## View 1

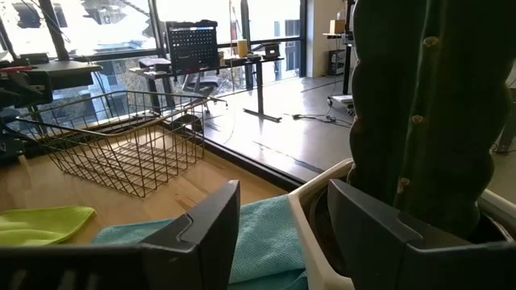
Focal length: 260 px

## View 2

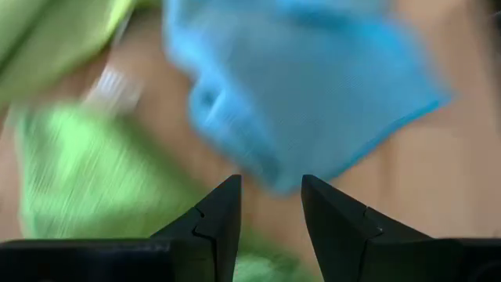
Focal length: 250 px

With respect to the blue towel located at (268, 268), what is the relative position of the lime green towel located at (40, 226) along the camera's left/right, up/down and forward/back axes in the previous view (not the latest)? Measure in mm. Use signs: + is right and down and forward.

(-319, -11, 100)

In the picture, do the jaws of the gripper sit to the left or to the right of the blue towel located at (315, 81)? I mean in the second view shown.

left

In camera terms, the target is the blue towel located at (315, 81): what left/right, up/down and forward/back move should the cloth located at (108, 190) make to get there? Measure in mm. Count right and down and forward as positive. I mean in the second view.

(125, -71, 48)

